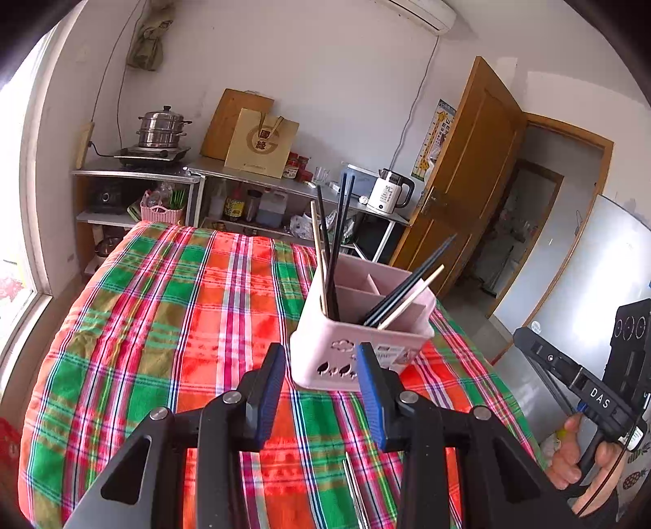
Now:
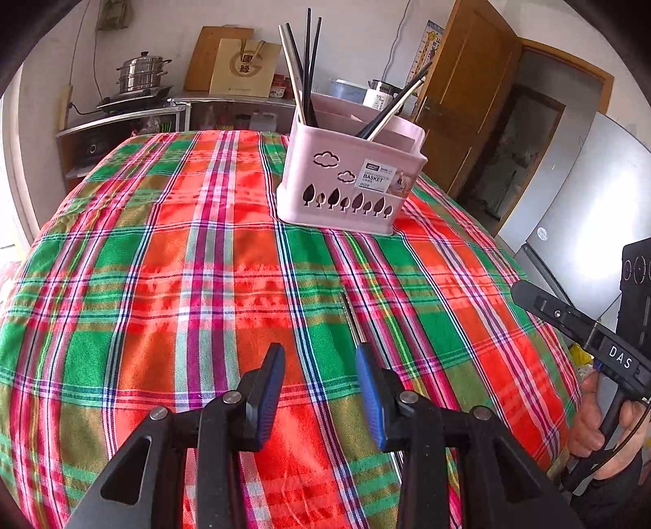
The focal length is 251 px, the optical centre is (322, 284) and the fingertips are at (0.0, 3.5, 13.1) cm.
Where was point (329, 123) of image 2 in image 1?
[349, 299]
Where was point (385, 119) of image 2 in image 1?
[400, 308]
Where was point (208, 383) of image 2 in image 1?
out of view
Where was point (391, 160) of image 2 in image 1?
[400, 342]
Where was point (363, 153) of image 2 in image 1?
[376, 339]
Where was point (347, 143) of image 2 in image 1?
[363, 333]
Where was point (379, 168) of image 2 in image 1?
[389, 348]
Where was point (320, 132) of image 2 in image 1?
[340, 326]
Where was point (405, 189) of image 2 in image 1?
[409, 359]
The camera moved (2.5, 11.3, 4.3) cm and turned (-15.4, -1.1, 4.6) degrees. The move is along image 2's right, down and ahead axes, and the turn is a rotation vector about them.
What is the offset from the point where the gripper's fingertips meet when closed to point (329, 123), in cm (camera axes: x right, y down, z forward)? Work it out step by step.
Match in image 1: (349, 299)
Lens distortion: too large to triangulate
Estimated depth ≈ 23.3 cm
Right of the camera ≈ 0.8 cm
Down from the camera ≈ -17.6 cm
Offset = (right, down, depth) - fingertips = (0.8, -17.6, 23.3) - (0.0, 3.5, 13.1) = (0.8, -21.1, 10.2) cm
Between the fingers? no
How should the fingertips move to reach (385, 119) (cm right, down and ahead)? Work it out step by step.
Match in image 1: (400, 308)
Lens distortion: too large to triangulate
Estimated depth ≈ 20.4 cm
Right of the camera ≈ 6.3 cm
Down from the camera ≈ -16.5 cm
Offset = (right, down, depth) - fingertips = (6.3, -16.5, 20.4) - (0.0, 3.5, 13.1) = (6.3, -20.0, 7.3) cm
Between the fingers? no
